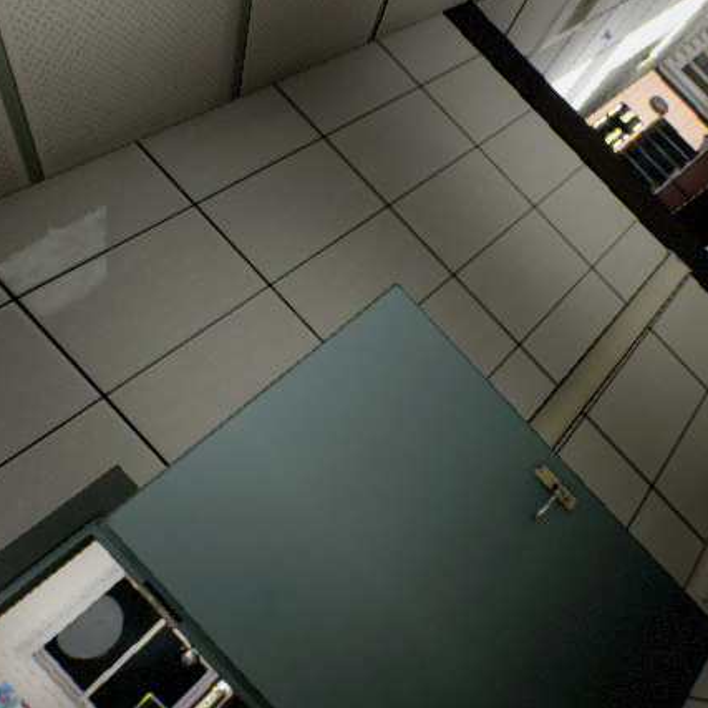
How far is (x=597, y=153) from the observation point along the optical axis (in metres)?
3.49

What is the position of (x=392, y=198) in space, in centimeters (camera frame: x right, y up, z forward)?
(20, 79, 281)

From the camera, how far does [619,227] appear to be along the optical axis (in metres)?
3.30

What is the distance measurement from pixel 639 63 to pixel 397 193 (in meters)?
11.8

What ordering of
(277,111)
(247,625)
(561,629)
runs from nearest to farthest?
(247,625) → (561,629) → (277,111)

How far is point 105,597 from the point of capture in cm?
606

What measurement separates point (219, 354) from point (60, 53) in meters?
1.12

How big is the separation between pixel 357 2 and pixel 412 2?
1.78ft

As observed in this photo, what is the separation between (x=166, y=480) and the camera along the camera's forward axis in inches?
71.3

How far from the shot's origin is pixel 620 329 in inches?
114

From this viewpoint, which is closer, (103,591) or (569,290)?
(569,290)

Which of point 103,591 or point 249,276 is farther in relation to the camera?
point 103,591

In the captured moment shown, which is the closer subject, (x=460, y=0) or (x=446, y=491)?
(x=446, y=491)

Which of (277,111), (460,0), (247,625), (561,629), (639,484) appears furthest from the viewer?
(460,0)

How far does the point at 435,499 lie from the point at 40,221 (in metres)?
1.89

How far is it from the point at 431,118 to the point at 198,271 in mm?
1718

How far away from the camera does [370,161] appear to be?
9.39 ft

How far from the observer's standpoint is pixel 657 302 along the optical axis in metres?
3.07

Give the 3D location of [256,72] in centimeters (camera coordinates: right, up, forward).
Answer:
(-46, 133, 267)

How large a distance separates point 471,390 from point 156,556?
1.35 meters

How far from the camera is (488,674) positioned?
1.83 m

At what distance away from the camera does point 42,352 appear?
1.98 metres

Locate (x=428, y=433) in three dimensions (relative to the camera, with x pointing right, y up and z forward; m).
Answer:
(0.30, -0.33, 2.10)
